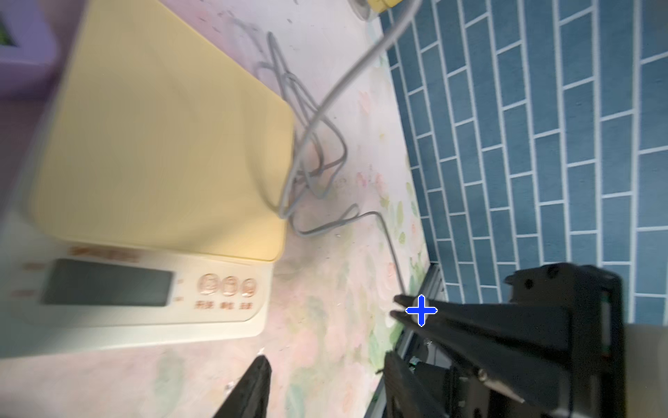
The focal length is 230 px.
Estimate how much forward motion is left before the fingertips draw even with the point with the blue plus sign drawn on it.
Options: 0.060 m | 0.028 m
0.028 m
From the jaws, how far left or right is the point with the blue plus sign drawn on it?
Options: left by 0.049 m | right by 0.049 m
right by 0.049 m
